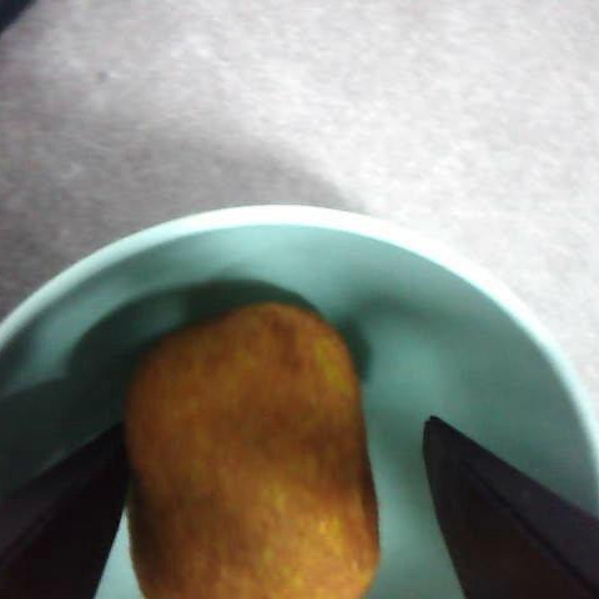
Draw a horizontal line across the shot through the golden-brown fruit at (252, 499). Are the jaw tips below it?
no
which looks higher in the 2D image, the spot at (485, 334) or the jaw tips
the spot at (485, 334)
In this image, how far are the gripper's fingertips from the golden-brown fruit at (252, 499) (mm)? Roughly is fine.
25
